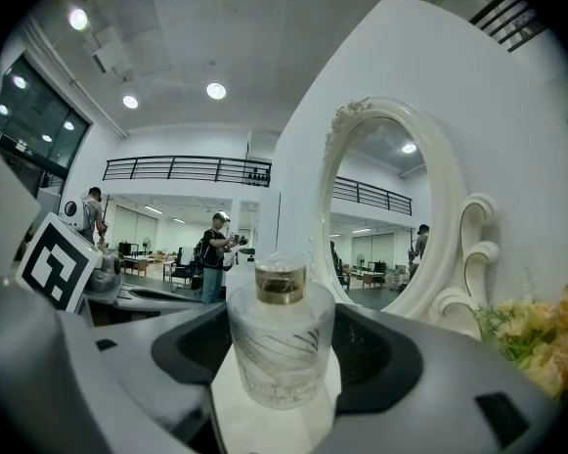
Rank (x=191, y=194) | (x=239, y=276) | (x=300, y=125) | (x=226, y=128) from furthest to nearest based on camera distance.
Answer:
(x=226, y=128) → (x=191, y=194) → (x=239, y=276) → (x=300, y=125)

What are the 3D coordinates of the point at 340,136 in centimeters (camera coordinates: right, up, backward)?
(21.0, 33.5, -48.1)

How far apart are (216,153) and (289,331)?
196.61 inches

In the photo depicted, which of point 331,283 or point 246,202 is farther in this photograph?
point 246,202

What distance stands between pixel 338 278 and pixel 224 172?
4.14m

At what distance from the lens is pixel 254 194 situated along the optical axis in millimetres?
3793

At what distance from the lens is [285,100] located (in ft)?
12.65

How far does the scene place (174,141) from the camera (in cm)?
375.1

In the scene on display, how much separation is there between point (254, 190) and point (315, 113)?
307.9cm

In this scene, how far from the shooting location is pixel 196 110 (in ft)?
11.73

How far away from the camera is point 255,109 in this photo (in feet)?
12.82

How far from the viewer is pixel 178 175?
11.661 feet

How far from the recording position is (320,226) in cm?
62.8

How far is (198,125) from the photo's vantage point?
3865mm

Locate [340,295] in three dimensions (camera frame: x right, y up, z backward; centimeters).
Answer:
(18.7, -22.2, -44.3)

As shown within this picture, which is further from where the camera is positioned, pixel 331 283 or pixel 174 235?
pixel 174 235

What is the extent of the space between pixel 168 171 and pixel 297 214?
14.621 ft

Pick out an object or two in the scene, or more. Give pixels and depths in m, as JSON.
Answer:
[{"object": "small container", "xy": [281, 345], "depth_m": 0.061}]
